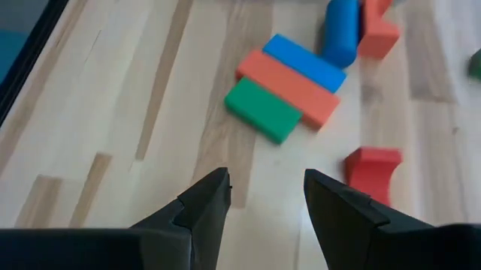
depth of the green bar near column 262, row 111: 7.9 inches.
less depth (the red arch vs the orange bar near column 289, row 85): The red arch.
the green bar near column 262, row 111 width (real): 1.2 inches.
Euclidean distance the blue bar near column 305, row 61 to the green bar near column 262, row 111: 2.4 inches.
